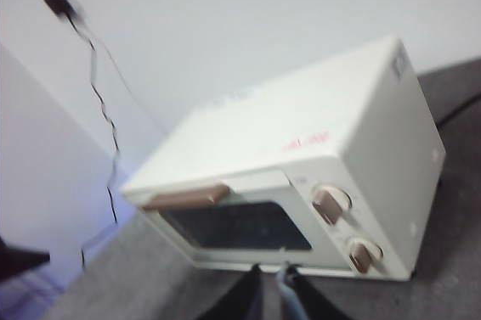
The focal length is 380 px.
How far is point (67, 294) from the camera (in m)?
0.866
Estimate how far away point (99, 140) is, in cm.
132.3
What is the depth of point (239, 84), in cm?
96.6
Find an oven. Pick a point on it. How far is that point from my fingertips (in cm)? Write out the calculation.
Where the fingertips would meet: pixel (277, 290), depth ≈ 12.3 cm
Oven: pixel (293, 166), depth ≈ 33.9 cm
Forward = object depth − fingertip depth = 33.9 − 12.3 = 21.6 cm
Right of the fingertips ≈ 1.6 cm
Down from the fingertips ≈ -5.8 cm
Total distance = √(forward² + right² + down²) = √(21.6² + 1.6² + (-5.8)²) = 22.4 cm
